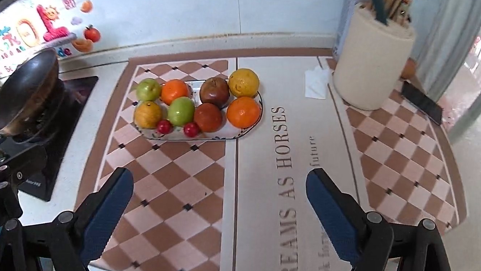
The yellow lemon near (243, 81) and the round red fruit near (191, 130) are fourteen centimetres apart.
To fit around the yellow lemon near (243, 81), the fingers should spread six centimetres.
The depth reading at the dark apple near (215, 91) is forty-four centimetres.
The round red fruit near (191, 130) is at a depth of forty-two centimetres.
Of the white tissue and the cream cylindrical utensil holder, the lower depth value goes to the cream cylindrical utensil holder.
